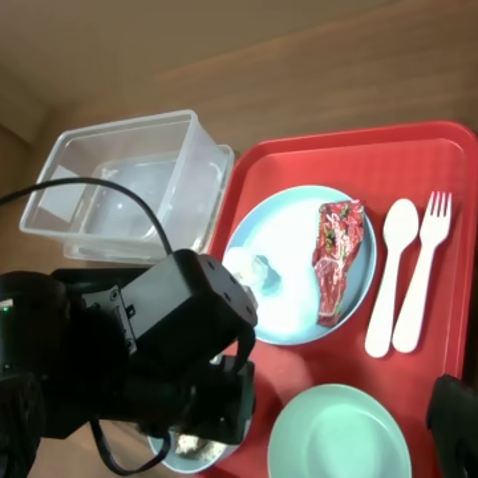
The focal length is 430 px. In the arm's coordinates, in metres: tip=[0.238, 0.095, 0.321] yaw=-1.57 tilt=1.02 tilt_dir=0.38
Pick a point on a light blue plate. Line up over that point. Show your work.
Light blue plate: pixel (336, 437)
Where the gripper would land: (445, 448)
Offset right in the image ~ -0.090 m
Offset up in the image ~ 0.009 m
Image right, in the arm's axes = (cos(yaw), sin(yaw)) = (cos(-1.57), sin(-1.57)) = (0.001, -1.000)
Image up, in the arm's axes = (-sin(yaw), cos(yaw)) = (1.000, 0.001)
Move = offset right * image right + offset up * image up = -0.090 * (0.001, -1.000) + 0.009 * (1.000, 0.001) = (0.009, 0.090) m
New position = tip + move = (0.238, 0.095) + (0.009, 0.090) = (0.247, 0.185) m
Length of the move = sqrt(0.009**2 + 0.090**2) = 0.090 m
Lined up to begin with (within 0.02 m)? 0.090 >= 0.02, so no
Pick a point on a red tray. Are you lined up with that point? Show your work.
Red tray: pixel (389, 163)
Where the gripper would land: (445, 448)
Offset right in the image ~ -0.001 m
Offset up in the image ~ 0.284 m
Image right, in the arm's axes = (cos(yaw), sin(yaw)) = (cos(-1.57), sin(-1.57)) = (0.001, -1.000)
Image up, in the arm's axes = (-sin(yaw), cos(yaw)) = (1.000, 0.001)
Move = offset right * image right + offset up * image up = -0.001 * (0.001, -1.000) + 0.284 * (1.000, 0.001) = (0.284, 0.001) m
New position = tip + move = (0.238, 0.095) + (0.284, 0.001) = (0.522, 0.096) m
Length of the move = sqrt(0.284**2 + 0.001**2) = 0.284 m
Lined up (within 0.02 m)? 0.284 >= 0.02, so no
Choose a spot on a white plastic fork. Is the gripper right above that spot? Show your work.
White plastic fork: pixel (436, 217)
Where the gripper would land: (445, 448)
Offset right in the image ~ 0.032 m, after correcting for the viewing angle (in raw pixels, the point is left of the landing spot)
Offset up in the image ~ 0.201 m
Image right, in the arm's axes = (cos(yaw), sin(yaw)) = (cos(-1.57), sin(-1.57)) = (0.001, -1.000)
Image up, in the arm's axes = (-sin(yaw), cos(yaw)) = (1.000, 0.001)
Move = offset right * image right + offset up * image up = 0.032 * (0.001, -1.000) + 0.201 * (1.000, 0.001) = (0.201, -0.032) m
New position = tip + move = (0.238, 0.095) + (0.201, -0.032) = (0.439, 0.063) m
Length of the move = sqrt(0.201**2 + (-0.032)**2) = 0.204 m
Lined up (within 0.02 m)? 0.204 >= 0.02, so no
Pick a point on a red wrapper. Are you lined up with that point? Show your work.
Red wrapper: pixel (339, 237)
Where the gripper would land: (445, 448)
Offset right in the image ~ -0.063 m
Offset up in the image ~ 0.202 m
Image right, in the arm's axes = (cos(yaw), sin(yaw)) = (cos(-1.57), sin(-1.57)) = (0.001, -1.000)
Image up, in the arm's axes = (-sin(yaw), cos(yaw)) = (1.000, 0.001)
Move = offset right * image right + offset up * image up = -0.063 * (0.001, -1.000) + 0.202 * (1.000, 0.001) = (0.202, 0.063) m
New position = tip + move = (0.238, 0.095) + (0.202, 0.063) = (0.440, 0.158) m
Length of the move = sqrt(0.202**2 + 0.063**2) = 0.212 m
Lined up (within 0.02 m)? 0.212 >= 0.02, so no
